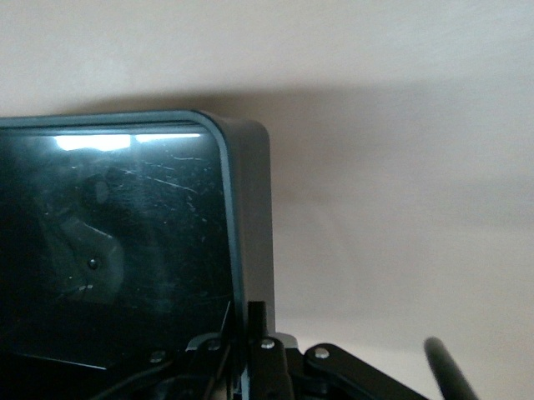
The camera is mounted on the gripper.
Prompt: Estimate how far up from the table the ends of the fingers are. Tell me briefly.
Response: To bring its tips level with the table, the hand must descend 15.3 centimeters.

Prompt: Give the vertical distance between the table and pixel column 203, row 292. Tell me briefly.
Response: Relative to the table, the height of pixel column 203, row 292 is 8.2 centimeters.

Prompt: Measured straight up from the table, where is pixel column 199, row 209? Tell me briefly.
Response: Pixel column 199, row 209 is 7.0 centimeters above the table.

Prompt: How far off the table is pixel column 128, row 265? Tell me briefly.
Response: Measured up from the table, pixel column 128, row 265 is at 7.2 centimeters.

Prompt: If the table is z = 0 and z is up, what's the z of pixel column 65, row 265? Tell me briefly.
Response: Pixel column 65, row 265 is 7.6 centimeters above the table.

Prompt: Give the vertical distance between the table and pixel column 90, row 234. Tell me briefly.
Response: Relative to the table, the height of pixel column 90, row 234 is 7.0 centimeters.

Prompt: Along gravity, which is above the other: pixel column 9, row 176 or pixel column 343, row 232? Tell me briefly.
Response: The one that's higher is pixel column 9, row 176.

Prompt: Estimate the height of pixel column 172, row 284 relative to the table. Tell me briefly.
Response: Pixel column 172, row 284 is 7.6 centimeters above the table.

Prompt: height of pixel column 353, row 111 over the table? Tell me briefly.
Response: Relative to the table, the height of pixel column 353, row 111 is 0.0 centimeters.

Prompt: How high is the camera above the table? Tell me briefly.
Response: The lens's height over the table is 27.5 centimeters.

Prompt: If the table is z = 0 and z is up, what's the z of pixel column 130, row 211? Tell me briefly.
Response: Pixel column 130, row 211 is 6.7 centimeters above the table.

